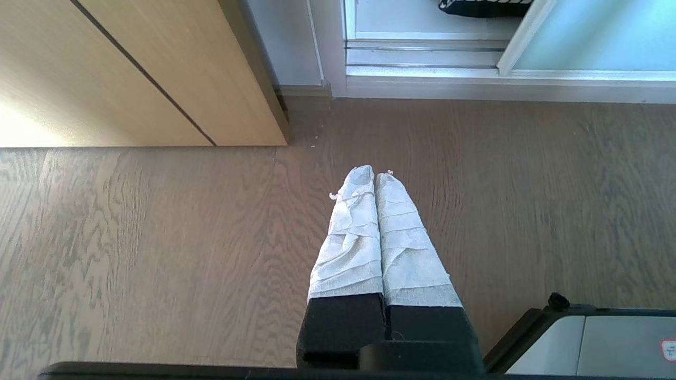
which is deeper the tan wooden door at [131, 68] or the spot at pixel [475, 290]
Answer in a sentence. The spot at pixel [475, 290] is farther.
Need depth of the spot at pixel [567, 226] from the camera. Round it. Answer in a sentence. The spot at pixel [567, 226] sits about 26 inches away.
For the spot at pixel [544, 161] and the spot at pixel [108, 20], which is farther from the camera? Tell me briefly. The spot at pixel [544, 161], I'd say.
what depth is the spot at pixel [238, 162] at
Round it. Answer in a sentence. The depth is 29 inches.
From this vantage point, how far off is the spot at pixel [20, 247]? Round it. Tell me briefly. 27 inches or so.
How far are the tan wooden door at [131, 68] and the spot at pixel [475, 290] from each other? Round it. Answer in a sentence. My estimate is 26 inches.
